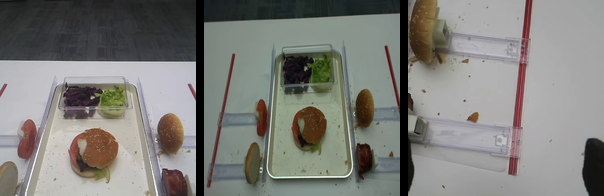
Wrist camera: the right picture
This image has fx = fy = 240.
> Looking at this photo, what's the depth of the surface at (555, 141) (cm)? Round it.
Approximately 32 cm.
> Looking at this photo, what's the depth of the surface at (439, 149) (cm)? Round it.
Approximately 30 cm.
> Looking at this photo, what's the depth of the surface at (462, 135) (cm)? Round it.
Approximately 31 cm.
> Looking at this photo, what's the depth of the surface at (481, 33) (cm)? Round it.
Approximately 36 cm.
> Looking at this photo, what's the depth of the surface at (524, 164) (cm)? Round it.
Approximately 31 cm.
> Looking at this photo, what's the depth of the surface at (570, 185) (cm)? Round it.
Approximately 30 cm.
